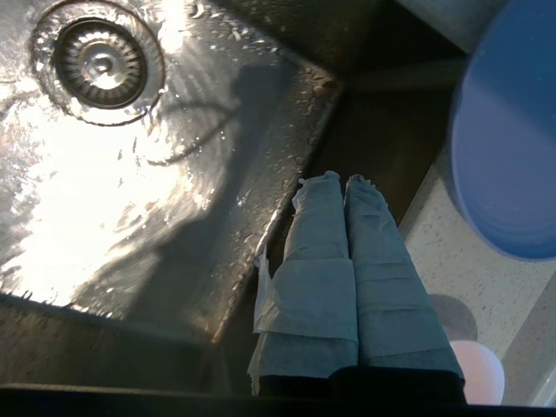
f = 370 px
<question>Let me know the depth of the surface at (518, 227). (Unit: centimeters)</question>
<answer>It's 26.5 centimeters away.</answer>
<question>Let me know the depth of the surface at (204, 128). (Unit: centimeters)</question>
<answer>It's 43.4 centimeters away.</answer>
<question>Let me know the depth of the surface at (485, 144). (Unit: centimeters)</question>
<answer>It's 24.3 centimeters away.</answer>
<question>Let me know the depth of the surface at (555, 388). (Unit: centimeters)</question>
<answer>It's 29.8 centimeters away.</answer>
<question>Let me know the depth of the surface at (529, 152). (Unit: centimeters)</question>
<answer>It's 25.2 centimeters away.</answer>
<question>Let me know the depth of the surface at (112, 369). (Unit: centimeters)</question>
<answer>It's 41.4 centimeters away.</answer>
